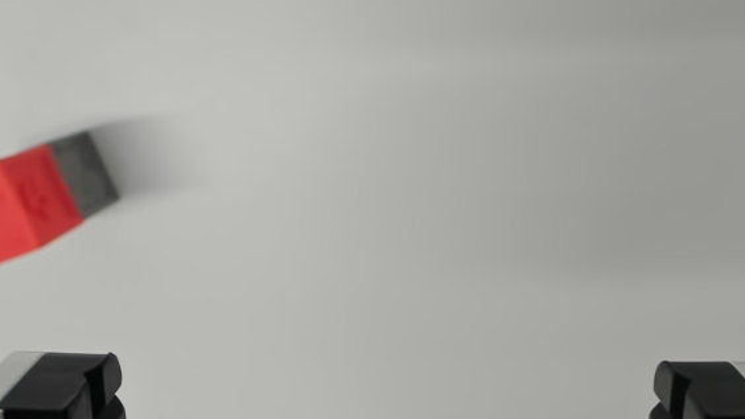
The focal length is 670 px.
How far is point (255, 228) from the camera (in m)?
0.481
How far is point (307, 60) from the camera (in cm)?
45.3
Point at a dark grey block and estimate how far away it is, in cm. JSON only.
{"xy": [85, 171], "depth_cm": 44.8}
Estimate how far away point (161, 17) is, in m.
0.449
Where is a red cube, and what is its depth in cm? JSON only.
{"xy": [15, 210], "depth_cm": 37.1}
